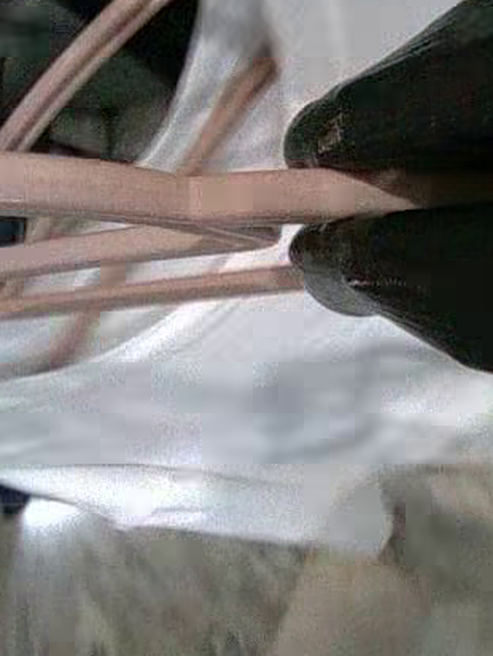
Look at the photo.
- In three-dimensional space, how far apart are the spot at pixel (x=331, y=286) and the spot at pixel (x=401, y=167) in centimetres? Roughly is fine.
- 2 cm.
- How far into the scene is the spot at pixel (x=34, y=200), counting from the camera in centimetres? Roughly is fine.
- 8 cm.
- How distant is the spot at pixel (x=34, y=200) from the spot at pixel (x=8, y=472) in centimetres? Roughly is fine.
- 29 cm.
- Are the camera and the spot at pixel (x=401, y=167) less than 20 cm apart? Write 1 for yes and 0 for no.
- 1
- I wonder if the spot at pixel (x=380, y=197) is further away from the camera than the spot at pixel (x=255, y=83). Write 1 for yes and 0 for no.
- 0
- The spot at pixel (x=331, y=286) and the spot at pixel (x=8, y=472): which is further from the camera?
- The spot at pixel (x=8, y=472).
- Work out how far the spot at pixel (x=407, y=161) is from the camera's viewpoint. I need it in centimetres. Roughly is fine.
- 7 cm.
